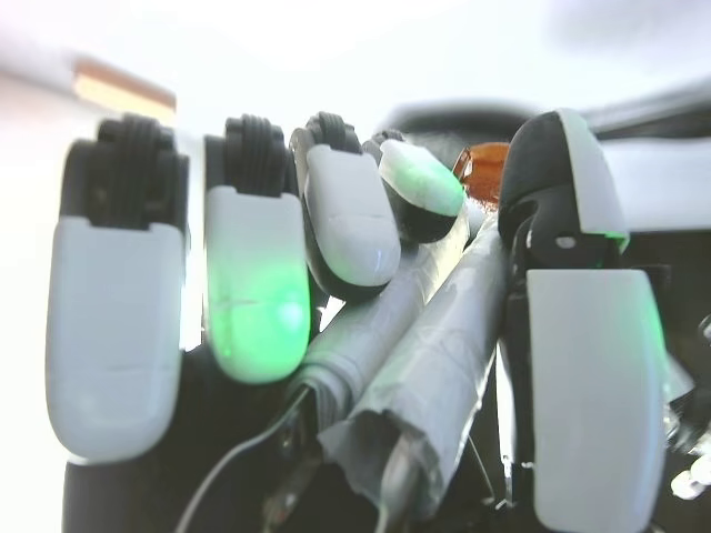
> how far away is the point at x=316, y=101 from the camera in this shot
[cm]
27 centimeters
